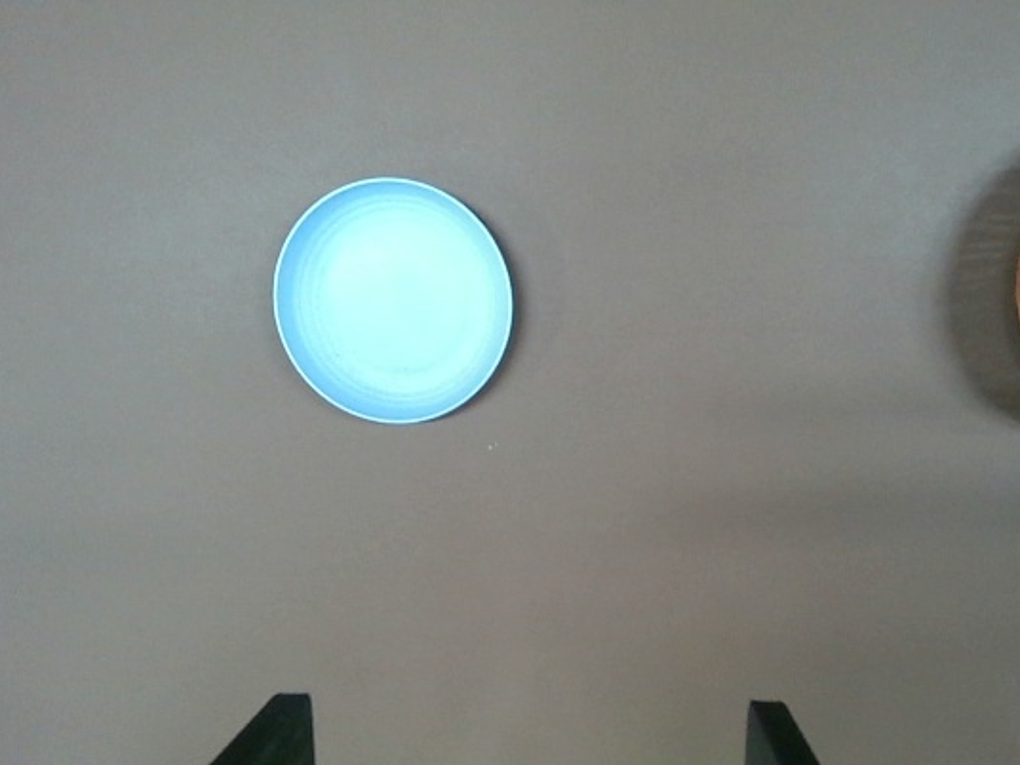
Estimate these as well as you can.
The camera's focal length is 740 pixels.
1. For my lab report, what is the width of the light blue plate? In inches, please.
7.8 in
2. Report the depth value at the light blue plate. In inches, please.
24.5 in
